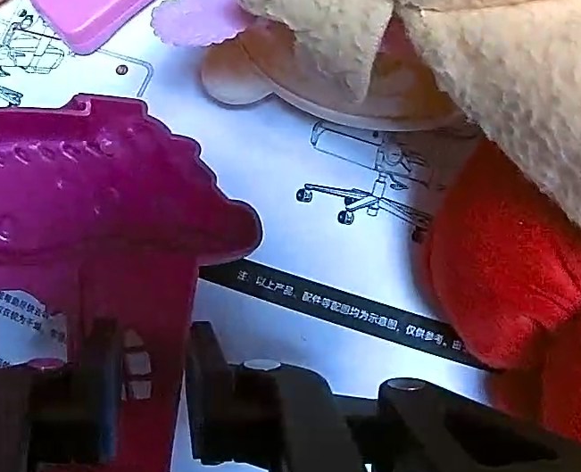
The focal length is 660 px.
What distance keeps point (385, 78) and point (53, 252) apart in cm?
9.2

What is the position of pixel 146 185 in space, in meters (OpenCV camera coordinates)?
(-0.032, -0.011, 0.146)

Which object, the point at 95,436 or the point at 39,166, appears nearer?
the point at 95,436

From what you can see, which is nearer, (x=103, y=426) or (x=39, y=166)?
(x=103, y=426)

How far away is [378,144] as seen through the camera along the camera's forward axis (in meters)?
0.201

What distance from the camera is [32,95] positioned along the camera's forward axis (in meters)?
0.211

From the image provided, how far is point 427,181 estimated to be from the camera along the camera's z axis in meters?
0.197

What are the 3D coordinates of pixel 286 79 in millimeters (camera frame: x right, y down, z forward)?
(0, -44, 184)

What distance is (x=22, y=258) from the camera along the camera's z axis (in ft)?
0.475

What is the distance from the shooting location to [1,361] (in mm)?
187

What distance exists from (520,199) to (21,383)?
10.8 cm

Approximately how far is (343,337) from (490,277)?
0.168 ft

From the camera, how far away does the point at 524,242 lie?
142 millimetres

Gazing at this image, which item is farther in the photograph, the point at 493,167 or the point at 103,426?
the point at 493,167

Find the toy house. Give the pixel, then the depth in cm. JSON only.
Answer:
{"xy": [5, 187], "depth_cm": 14.5}

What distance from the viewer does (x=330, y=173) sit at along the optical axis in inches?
7.84

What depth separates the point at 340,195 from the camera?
0.197 metres
